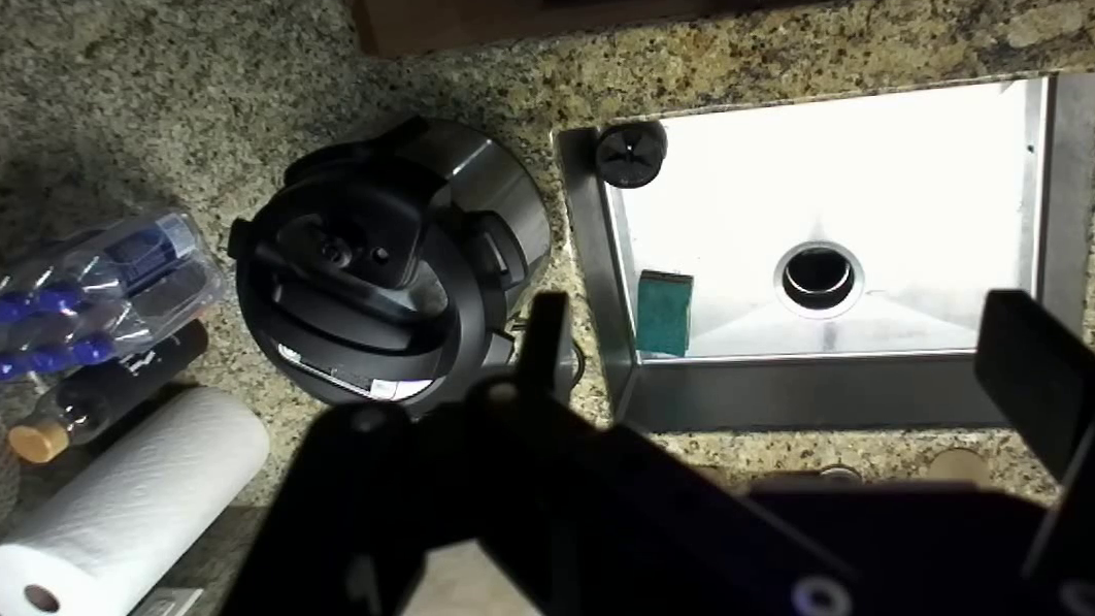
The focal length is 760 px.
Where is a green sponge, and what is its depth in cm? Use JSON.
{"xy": [665, 314], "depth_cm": 102.2}
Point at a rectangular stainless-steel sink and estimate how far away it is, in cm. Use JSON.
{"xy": [1073, 184], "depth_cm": 78.5}
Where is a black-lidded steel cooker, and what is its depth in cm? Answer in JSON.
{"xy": [387, 277], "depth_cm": 59.7}
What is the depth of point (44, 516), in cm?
82.3
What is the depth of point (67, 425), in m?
0.81
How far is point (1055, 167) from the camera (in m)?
0.84
